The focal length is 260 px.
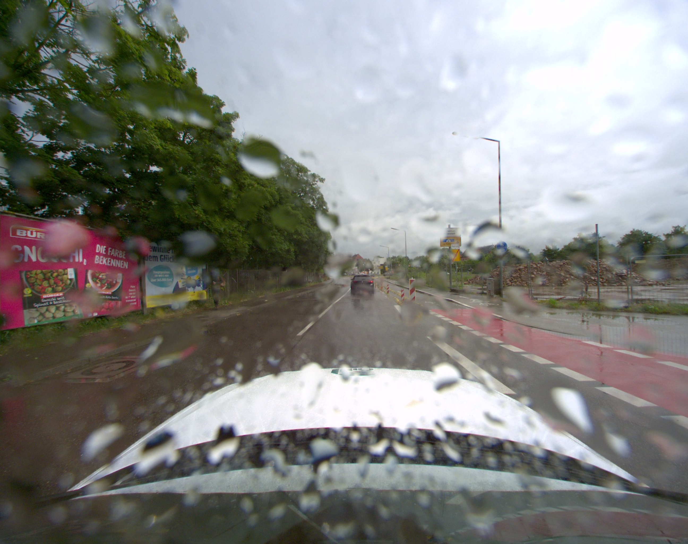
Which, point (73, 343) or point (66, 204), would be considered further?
point (66, 204)

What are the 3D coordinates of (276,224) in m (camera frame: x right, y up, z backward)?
(-5.20, 3.28, -18.64)

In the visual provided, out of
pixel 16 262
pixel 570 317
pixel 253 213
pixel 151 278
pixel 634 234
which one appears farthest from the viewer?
pixel 634 234

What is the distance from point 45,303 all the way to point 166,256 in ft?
14.7

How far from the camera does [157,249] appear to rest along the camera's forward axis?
10243 mm

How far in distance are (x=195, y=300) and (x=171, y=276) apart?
1.77m

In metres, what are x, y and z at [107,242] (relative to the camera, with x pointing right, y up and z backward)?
(-7.72, 0.90, -8.25)

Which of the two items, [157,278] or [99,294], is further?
[157,278]

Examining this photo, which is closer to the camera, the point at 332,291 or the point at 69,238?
the point at 69,238

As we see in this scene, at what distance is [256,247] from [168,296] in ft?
26.1

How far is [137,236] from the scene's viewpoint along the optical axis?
8389 mm

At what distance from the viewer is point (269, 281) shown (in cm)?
2219

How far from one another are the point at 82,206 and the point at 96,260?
282cm

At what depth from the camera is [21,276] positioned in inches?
239

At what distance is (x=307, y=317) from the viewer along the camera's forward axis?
30.2 feet

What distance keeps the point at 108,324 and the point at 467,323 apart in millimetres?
10979

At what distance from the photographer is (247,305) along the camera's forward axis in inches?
534

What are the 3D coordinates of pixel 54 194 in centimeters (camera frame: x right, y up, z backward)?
(-957, 244, -837)

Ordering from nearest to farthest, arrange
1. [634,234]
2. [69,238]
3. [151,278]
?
[69,238]
[151,278]
[634,234]

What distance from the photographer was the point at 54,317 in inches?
264

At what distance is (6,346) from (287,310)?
764cm

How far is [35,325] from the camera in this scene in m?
6.26

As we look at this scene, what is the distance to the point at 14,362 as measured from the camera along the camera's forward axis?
5888 millimetres
